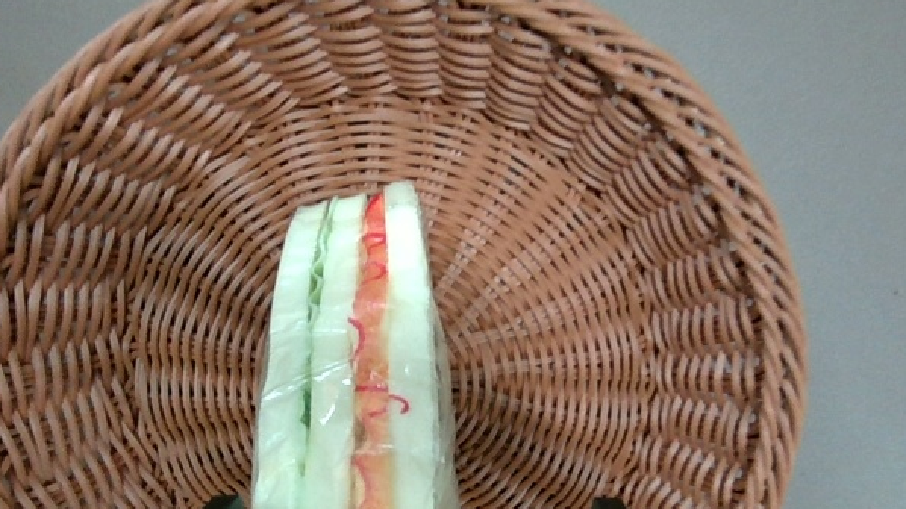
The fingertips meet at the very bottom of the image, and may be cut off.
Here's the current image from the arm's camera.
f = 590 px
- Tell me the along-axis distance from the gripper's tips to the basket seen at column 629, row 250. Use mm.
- 84 mm from the fingertips.
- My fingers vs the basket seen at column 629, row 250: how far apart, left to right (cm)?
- Best guess: 7.8 cm to the right.
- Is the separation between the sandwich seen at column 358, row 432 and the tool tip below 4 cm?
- yes
